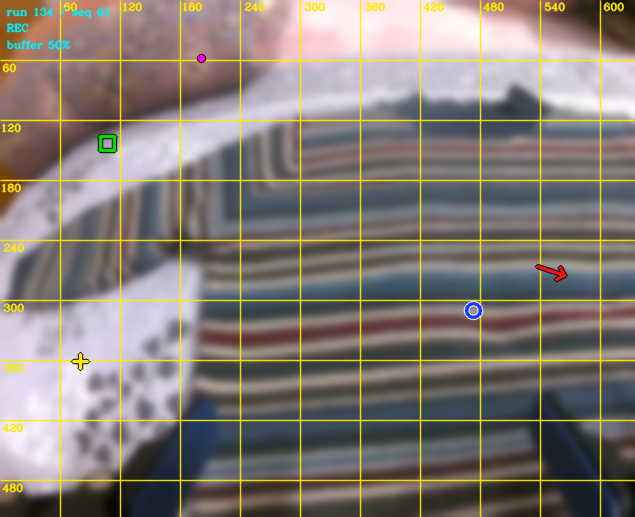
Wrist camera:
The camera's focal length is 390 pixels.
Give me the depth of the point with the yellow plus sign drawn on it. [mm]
330
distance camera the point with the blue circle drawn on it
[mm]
264
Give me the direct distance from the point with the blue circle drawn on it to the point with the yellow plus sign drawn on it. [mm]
371
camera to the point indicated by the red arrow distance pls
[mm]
261
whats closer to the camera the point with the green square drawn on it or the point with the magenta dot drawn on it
point with the magenta dot drawn on it
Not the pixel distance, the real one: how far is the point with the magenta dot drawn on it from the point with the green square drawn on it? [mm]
230
